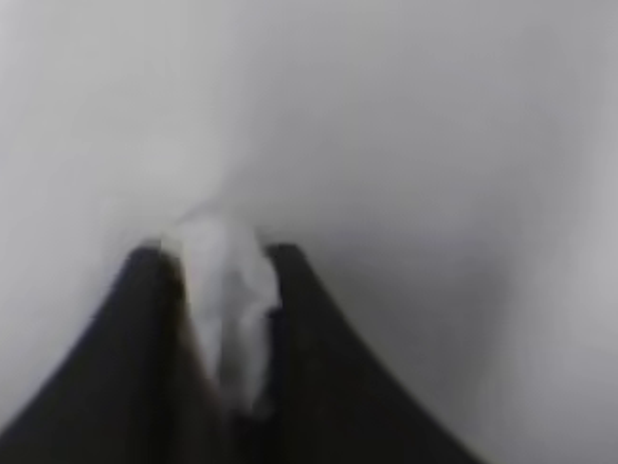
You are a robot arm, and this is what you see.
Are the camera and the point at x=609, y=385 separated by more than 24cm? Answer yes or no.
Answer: No.
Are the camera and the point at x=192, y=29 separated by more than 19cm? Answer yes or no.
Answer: No.
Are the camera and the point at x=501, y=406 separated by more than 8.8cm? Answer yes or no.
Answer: Yes.
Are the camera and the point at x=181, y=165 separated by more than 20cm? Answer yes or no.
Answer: No.
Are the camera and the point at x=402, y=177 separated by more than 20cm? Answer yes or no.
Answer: No.
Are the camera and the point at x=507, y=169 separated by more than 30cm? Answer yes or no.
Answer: No.
